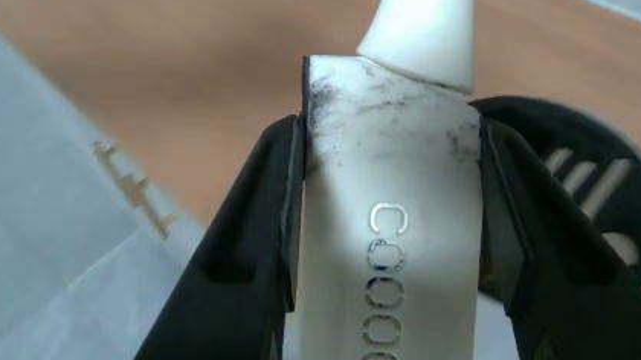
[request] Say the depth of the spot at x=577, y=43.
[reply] 636 mm
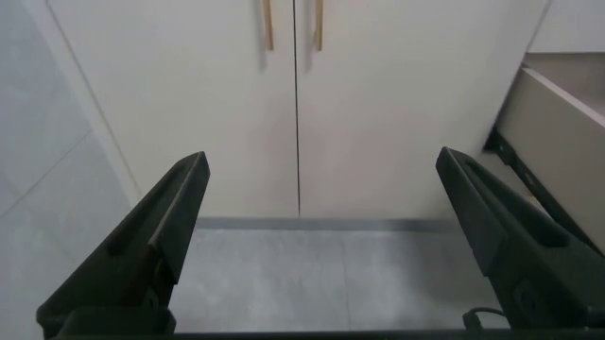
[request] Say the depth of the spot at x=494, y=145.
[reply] 651 mm
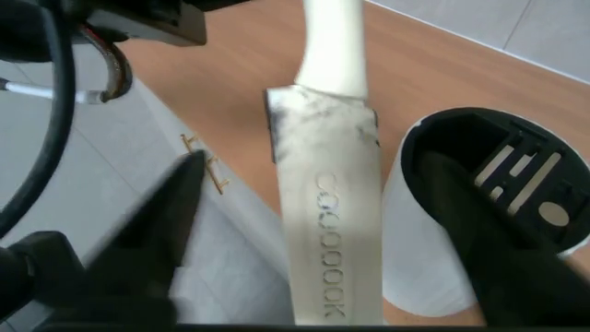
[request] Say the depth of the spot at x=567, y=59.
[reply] 556 mm
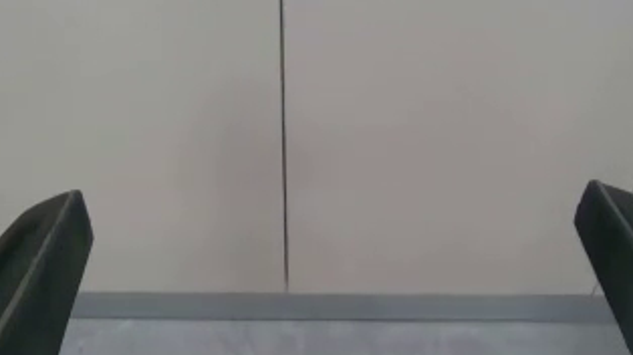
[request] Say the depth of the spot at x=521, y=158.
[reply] 751 mm
